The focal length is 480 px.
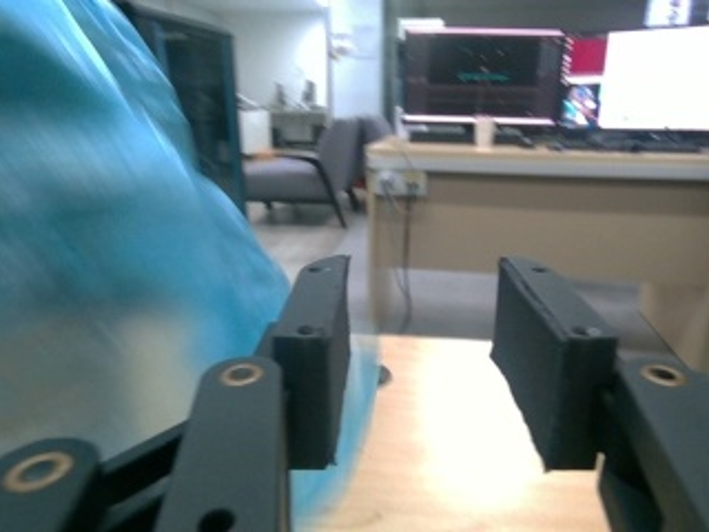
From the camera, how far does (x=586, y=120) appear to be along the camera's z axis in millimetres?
1779

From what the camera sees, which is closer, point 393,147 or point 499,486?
point 499,486

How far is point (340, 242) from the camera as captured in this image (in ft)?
10.21

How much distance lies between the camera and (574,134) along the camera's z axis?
5.835 ft

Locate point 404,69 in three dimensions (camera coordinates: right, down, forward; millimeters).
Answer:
(196, -759, 1851)

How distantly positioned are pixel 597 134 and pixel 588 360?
1.96 m

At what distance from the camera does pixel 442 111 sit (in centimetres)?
187.4

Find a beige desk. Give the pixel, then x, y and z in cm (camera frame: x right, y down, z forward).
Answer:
[570,209], at (69.4, -18.1, 149.9)

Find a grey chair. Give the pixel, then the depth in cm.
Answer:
[311, 167], 338.4 cm

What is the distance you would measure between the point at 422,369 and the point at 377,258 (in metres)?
1.23

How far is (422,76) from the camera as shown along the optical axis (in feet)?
6.06

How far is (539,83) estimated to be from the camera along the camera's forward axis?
180.8cm

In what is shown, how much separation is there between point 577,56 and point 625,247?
76.8 cm

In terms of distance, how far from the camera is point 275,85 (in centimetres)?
501.9

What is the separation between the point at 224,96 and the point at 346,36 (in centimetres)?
309.4

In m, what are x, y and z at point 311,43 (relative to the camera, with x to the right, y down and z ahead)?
(-0.421, -2.213, 4.802)

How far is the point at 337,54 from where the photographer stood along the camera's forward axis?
15.263 ft

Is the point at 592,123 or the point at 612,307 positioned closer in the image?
the point at 592,123

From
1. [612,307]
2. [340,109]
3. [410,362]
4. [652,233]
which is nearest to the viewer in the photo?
[410,362]
